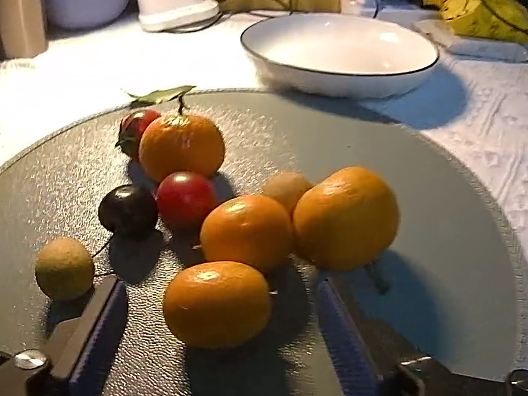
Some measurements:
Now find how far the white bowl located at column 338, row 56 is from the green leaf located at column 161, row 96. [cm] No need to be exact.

17 cm

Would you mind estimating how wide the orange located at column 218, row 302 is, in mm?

36 mm

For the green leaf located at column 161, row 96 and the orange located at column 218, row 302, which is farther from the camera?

the green leaf

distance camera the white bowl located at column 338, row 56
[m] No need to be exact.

0.35 m

